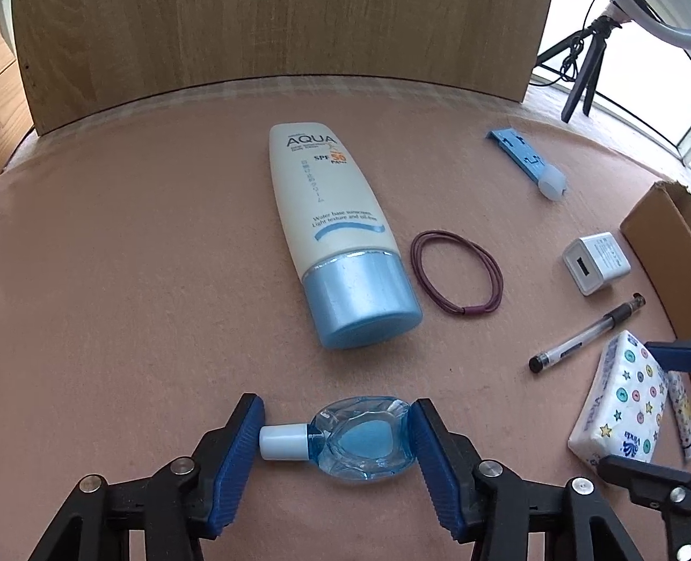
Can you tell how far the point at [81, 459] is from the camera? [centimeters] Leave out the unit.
8.8
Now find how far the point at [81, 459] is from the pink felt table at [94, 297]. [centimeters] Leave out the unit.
7.7
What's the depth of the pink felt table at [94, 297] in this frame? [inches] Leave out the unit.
5.0
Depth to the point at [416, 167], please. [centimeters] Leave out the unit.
19.9
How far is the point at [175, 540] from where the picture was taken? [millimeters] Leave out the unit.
43
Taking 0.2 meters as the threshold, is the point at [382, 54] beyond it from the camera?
Yes
